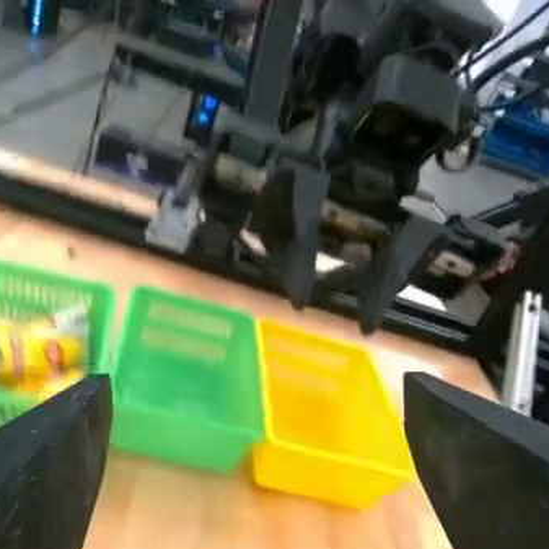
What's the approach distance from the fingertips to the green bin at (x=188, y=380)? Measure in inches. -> 12.5 inches.
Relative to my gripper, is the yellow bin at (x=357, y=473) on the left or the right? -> Right.
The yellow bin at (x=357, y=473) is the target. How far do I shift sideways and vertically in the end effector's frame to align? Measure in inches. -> 3.7 inches right, then 7.1 inches down.
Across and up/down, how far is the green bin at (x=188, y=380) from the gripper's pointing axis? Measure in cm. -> 2.6 centimetres left, then 17.2 centimetres down.
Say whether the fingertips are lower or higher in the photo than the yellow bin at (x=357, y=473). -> Higher.
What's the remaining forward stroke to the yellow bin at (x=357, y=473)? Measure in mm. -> 201 millimetres.
